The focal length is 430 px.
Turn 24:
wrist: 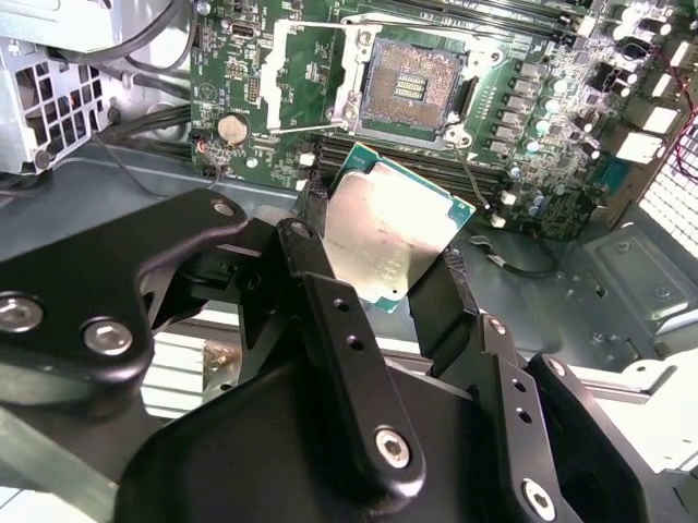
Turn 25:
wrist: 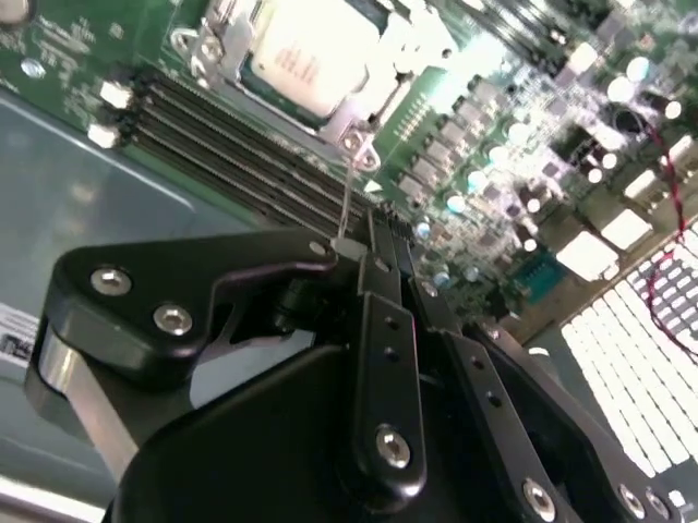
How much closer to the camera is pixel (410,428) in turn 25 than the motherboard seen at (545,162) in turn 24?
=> 0.240 meters.
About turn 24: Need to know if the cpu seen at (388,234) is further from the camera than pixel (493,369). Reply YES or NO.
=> YES.
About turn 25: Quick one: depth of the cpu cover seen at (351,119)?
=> 0.187 meters.
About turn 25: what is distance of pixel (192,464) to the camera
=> 0.057 meters.
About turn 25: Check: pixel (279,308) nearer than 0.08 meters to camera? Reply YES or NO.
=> NO.
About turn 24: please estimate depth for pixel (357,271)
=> 0.156 meters.
